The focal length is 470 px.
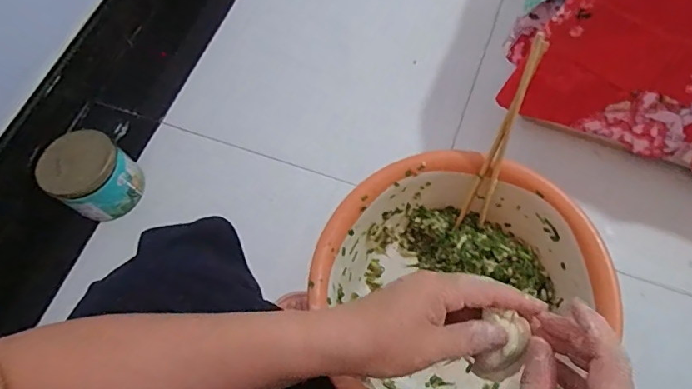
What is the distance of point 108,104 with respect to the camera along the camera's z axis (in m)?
1.07

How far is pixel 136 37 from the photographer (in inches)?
42.92

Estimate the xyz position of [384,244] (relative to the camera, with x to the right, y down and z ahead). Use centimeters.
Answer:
(4.7, 6.0, 56.2)

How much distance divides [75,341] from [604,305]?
43.4cm

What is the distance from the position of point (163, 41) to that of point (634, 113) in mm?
1037

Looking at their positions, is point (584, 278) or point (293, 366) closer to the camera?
point (293, 366)

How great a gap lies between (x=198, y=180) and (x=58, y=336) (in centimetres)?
68.5

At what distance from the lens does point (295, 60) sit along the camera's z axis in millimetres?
1077

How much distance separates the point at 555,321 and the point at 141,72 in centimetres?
109.6

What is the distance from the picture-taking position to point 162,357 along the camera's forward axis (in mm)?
295

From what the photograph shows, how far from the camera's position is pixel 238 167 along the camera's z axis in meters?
0.97

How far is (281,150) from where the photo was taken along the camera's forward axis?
1.04 m

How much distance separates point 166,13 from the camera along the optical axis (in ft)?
3.77

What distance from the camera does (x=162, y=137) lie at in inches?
39.43

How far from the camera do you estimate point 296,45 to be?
1080 mm

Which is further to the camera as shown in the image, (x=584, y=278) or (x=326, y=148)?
(x=326, y=148)

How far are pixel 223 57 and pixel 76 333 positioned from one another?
85.8cm

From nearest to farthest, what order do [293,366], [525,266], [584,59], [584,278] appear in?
[293,366], [584,278], [525,266], [584,59]

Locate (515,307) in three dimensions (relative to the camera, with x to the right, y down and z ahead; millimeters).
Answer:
(110, 74, 298)

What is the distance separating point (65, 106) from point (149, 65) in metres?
0.24

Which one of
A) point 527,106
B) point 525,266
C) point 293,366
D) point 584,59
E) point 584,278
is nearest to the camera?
point 293,366

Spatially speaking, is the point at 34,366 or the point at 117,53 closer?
the point at 34,366

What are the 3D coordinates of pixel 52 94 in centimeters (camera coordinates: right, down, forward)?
(-54.5, -18.6, 93.4)
